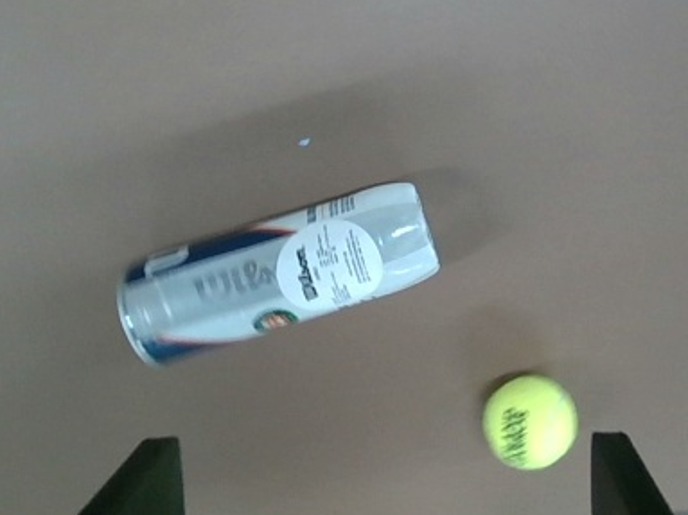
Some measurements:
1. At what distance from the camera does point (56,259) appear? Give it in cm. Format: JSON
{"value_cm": 54.9}
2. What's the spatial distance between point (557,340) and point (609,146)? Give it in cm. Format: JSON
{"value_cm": 16.2}
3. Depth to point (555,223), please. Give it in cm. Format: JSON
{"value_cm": 52.0}
